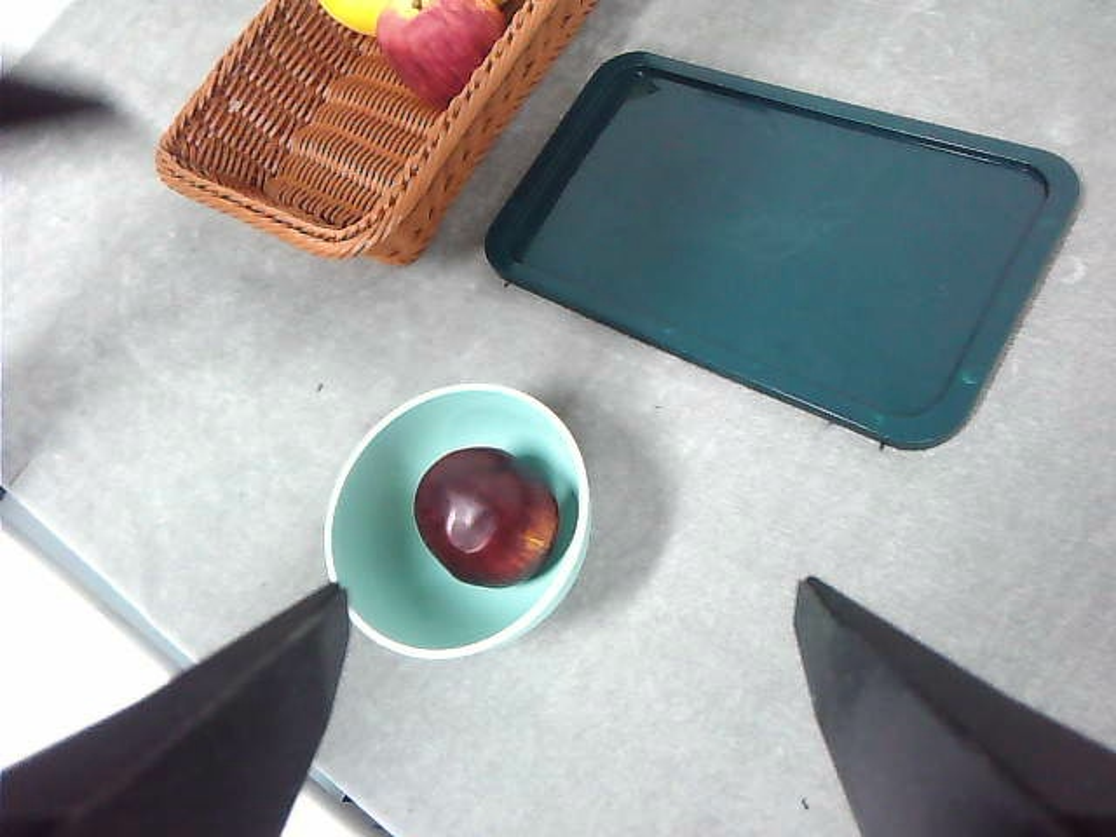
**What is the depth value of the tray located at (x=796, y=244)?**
39.7 centimeters

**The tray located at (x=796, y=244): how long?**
27.0 centimeters

